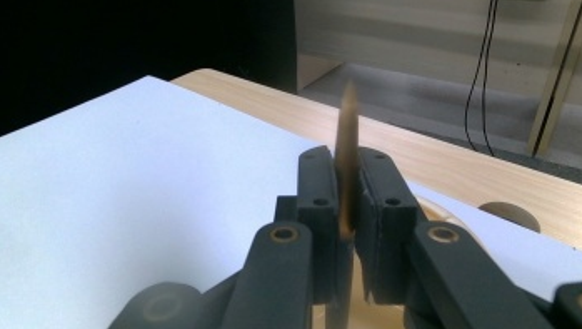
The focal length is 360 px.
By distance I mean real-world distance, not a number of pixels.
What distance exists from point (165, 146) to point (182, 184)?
82 millimetres

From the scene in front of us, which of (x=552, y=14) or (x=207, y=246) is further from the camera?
(x=552, y=14)

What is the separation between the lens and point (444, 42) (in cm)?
129.9

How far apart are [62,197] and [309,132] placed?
0.871 feet

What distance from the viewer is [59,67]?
0.902 meters

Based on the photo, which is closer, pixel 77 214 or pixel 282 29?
pixel 77 214

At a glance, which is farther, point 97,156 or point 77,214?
point 97,156

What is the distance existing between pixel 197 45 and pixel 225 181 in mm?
1002

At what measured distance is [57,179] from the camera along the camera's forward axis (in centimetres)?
38.6

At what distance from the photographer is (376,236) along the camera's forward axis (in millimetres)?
77

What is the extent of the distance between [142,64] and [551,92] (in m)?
1.323

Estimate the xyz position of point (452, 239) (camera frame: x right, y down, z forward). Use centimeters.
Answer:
(3.1, 1.4, 6.7)

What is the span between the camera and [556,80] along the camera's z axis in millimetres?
1143

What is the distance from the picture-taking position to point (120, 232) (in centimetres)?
31.1

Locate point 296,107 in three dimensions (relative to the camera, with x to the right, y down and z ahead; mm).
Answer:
(8, -78, 497)

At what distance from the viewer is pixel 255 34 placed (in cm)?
130.8

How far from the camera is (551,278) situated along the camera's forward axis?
0.227 metres

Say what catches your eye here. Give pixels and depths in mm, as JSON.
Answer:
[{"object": "thin brush", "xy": [346, 151], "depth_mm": 91}]
